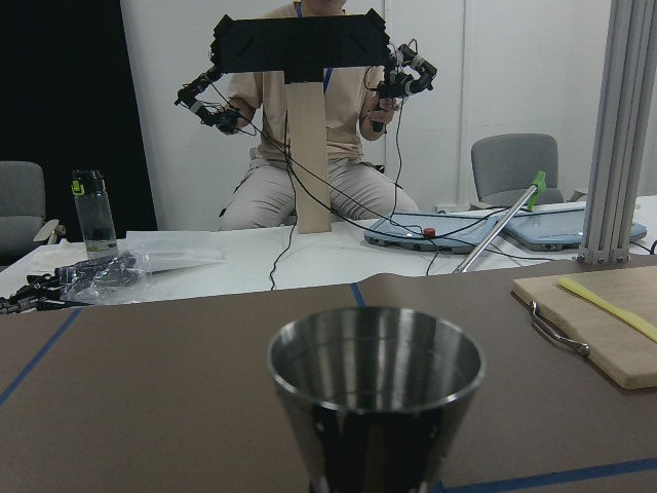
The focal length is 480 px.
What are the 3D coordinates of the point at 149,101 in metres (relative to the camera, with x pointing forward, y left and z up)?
(2.345, 0.883, 0.727)

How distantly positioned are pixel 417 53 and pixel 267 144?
0.65 m

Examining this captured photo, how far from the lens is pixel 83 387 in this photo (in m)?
0.50

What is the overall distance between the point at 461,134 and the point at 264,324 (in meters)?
2.31

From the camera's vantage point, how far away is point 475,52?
8.263ft

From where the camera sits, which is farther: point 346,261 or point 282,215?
point 282,215

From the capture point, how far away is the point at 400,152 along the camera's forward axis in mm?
2633

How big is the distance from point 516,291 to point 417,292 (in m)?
0.13

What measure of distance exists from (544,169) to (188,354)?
2.03 m

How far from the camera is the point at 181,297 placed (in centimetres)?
96.1

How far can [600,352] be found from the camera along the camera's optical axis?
486mm

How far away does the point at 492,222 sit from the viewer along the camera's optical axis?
3.980 ft

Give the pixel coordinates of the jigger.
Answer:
(375, 396)

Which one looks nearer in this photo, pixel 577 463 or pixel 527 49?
pixel 577 463

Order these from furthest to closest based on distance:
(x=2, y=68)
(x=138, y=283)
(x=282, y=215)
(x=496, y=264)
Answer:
(x=2, y=68) → (x=282, y=215) → (x=496, y=264) → (x=138, y=283)

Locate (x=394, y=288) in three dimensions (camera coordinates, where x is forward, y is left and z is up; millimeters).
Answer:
(694, -95, -57)

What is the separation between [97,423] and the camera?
0.45 m

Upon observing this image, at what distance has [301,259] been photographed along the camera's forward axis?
3.714 feet
